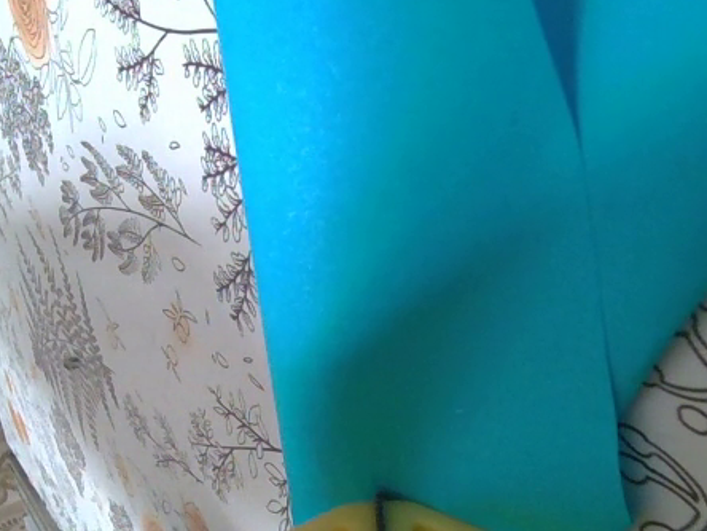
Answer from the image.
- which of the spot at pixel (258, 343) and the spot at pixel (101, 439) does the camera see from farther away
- The spot at pixel (101, 439).
